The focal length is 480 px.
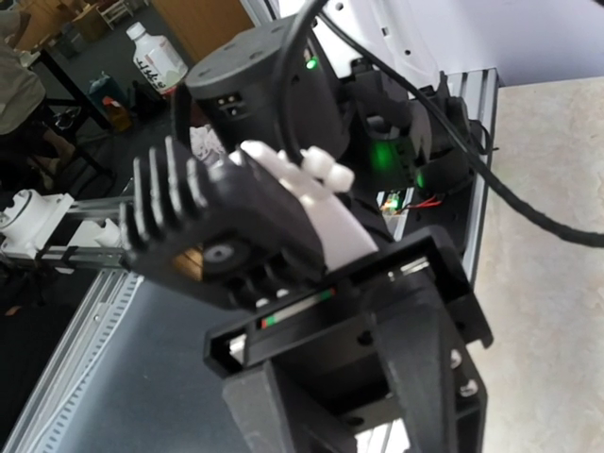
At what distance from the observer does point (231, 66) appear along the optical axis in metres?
0.19

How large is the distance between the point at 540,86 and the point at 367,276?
543 millimetres

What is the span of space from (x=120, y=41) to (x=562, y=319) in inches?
190.86

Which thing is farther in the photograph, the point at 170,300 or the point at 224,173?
the point at 170,300

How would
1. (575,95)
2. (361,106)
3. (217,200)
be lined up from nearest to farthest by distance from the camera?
(217,200), (361,106), (575,95)

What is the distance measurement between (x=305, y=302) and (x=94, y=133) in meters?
3.88

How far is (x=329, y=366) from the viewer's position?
0.16 m

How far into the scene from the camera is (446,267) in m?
0.16

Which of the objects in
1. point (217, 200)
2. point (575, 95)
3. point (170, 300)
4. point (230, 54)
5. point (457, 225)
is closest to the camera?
point (217, 200)

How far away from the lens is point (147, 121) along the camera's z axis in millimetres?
3244

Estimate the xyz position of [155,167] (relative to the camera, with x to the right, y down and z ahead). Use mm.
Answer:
(-32, -13, 106)

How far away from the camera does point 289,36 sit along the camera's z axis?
0.10 meters

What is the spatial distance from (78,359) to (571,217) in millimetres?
661

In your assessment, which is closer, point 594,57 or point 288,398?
point 288,398

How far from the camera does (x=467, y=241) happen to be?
483mm

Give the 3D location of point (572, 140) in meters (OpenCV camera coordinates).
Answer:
(0.313, -0.099, 0.500)

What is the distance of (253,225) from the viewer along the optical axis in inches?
4.17

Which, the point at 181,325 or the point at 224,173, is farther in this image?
the point at 181,325

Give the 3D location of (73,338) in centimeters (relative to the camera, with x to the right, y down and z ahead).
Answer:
(-34.5, 17.1, 69.1)

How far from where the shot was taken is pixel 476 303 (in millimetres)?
159

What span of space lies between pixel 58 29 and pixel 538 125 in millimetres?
5467

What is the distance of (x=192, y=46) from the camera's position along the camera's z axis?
1486mm

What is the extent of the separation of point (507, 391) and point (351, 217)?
0.30 m
